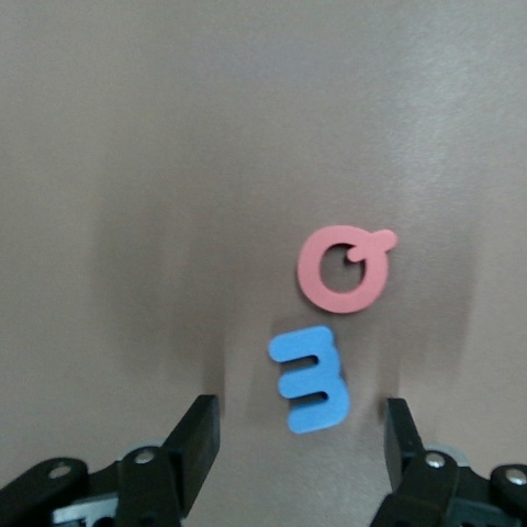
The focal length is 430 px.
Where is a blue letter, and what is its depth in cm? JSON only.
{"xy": [311, 378], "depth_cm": 15.6}
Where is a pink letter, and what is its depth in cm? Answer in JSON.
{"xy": [345, 269], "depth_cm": 16.2}
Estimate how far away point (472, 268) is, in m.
0.162
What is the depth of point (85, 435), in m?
0.166
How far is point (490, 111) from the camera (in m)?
0.160
